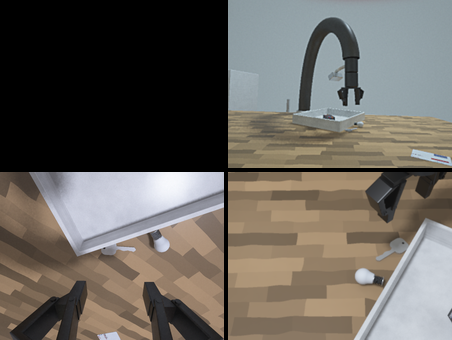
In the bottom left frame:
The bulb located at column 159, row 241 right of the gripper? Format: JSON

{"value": true}

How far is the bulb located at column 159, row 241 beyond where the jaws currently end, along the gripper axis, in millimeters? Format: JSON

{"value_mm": 78}

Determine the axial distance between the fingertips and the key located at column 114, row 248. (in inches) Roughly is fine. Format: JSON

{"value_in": 4}

